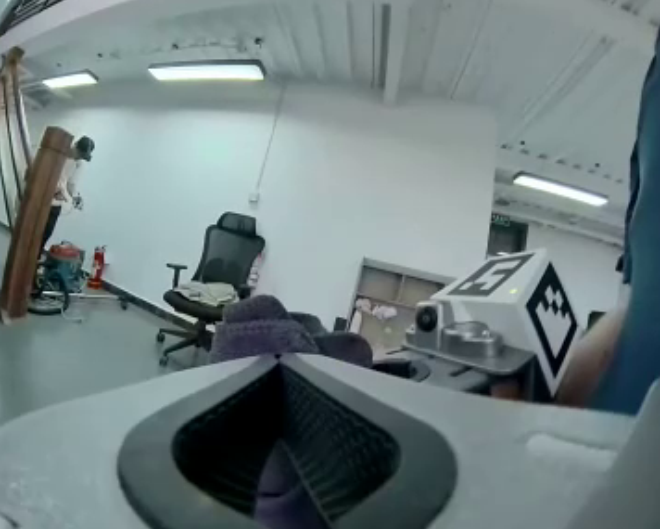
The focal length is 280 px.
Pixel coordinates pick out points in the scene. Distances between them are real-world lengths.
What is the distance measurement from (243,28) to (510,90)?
2.279 m

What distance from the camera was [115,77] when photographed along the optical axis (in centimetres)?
238.3

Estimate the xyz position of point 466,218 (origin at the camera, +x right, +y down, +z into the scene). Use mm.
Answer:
(1095, -342, 2156)

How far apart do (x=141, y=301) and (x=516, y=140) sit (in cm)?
419.0

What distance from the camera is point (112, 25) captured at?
4.281 feet

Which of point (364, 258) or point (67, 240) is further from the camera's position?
point (67, 240)

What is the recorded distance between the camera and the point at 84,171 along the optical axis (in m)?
2.499

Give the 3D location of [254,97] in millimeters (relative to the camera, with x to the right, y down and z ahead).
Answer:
(-701, -1620, 2341)

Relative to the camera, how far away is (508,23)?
127.9 centimetres

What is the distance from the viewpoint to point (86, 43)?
1.723 metres

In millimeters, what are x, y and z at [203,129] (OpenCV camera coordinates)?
(-1251, -1340, 2382)

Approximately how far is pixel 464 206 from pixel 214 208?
2.143m

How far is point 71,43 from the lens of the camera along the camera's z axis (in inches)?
66.18

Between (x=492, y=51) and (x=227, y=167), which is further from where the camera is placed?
(x=227, y=167)

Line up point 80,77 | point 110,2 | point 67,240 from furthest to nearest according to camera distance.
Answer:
point 67,240 > point 80,77 > point 110,2

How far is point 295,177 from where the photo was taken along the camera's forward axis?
7.498ft

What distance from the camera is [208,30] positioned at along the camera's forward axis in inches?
67.05

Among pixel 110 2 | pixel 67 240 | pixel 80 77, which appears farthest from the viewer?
pixel 67 240

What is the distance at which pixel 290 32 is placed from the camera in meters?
1.714

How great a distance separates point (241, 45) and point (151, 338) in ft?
8.514

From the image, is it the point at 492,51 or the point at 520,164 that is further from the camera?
the point at 520,164

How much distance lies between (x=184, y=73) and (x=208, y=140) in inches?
27.01

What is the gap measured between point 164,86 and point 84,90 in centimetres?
168.9
